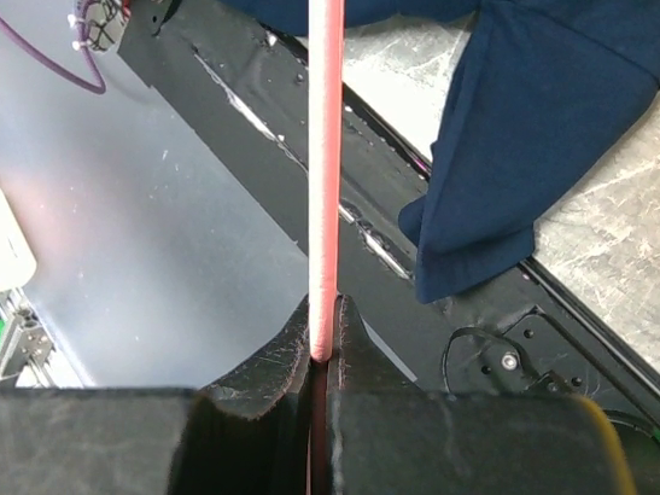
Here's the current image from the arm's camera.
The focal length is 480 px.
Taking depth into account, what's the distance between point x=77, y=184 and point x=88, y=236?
2.5 inches

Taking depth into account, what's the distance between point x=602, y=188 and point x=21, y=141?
26.4 inches

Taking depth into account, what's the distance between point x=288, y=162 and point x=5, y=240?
18.4 inches

